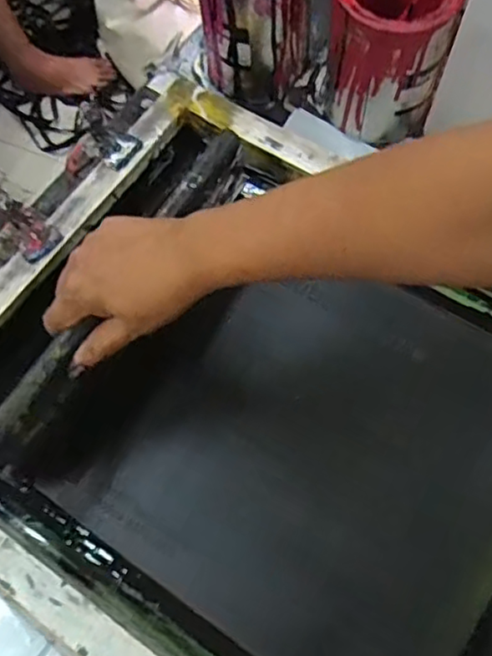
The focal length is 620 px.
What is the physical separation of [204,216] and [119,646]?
30.5 centimetres

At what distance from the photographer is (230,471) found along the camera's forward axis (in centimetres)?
51.5

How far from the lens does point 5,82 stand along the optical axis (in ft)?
5.836

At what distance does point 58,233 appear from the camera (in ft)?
1.914

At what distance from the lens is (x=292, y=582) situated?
0.483 meters

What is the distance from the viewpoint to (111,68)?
1744 millimetres

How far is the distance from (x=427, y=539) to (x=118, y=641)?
0.812 ft

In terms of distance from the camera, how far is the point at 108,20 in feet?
5.247

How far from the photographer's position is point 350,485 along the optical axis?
51.3 cm

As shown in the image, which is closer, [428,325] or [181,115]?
[428,325]

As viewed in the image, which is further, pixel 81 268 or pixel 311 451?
pixel 311 451

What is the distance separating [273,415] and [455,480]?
16.3 cm

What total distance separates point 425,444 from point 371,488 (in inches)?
2.42

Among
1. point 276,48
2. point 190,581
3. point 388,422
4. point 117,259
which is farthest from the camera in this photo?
point 276,48

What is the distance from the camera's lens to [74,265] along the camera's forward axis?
0.451 m

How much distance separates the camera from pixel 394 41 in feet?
1.688

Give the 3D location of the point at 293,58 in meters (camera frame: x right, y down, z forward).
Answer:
(0.050, -0.272, 0.641)

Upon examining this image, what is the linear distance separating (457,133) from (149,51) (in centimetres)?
140.2

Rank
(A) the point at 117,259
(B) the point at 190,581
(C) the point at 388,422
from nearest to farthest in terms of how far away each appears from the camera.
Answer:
1. (A) the point at 117,259
2. (B) the point at 190,581
3. (C) the point at 388,422

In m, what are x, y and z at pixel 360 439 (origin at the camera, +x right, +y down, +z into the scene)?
(0.100, 0.097, 0.529)

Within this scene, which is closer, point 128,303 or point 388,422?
point 128,303

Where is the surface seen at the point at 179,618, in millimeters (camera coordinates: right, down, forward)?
(-51, 223, 472)

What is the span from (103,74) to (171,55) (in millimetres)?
1140
